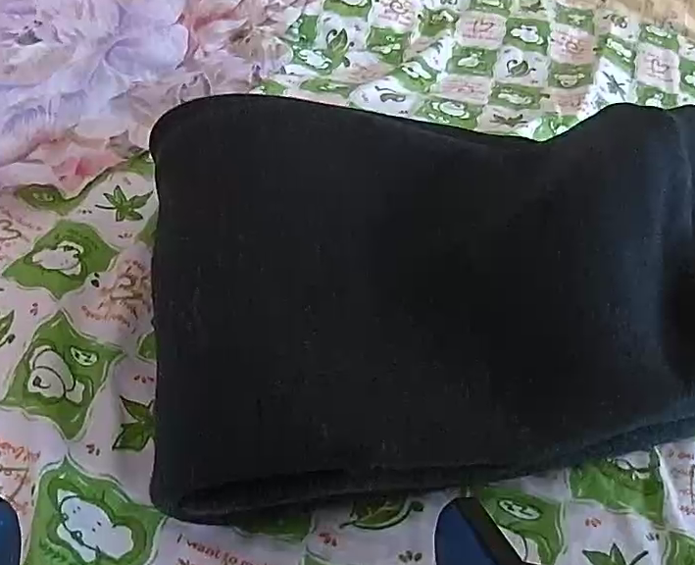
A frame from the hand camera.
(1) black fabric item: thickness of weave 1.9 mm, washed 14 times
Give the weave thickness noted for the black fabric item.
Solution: The weave thickness noted for the black fabric item is 1.9 mm.
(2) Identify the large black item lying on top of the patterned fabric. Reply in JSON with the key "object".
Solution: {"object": "folded black garment or cloth"}
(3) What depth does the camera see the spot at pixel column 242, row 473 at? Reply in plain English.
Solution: The z-distance from the camera to the spot at pixel column 242, row 473 is 133 millimeters.
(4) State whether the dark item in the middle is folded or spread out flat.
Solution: Folded
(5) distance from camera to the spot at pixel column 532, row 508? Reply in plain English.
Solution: The distance between the lens and the spot at pixel column 532, row 508 is 179 millimeters.
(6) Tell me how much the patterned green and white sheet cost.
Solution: The photo doesn't show what the sheet cost, so I can't tell.
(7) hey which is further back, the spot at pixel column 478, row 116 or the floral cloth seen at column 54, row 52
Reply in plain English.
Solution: Out of the spot at pixel column 478, row 116 and the floral cloth seen at column 54, row 52, the one further from the camera is the spot at pixel column 478, row 116.
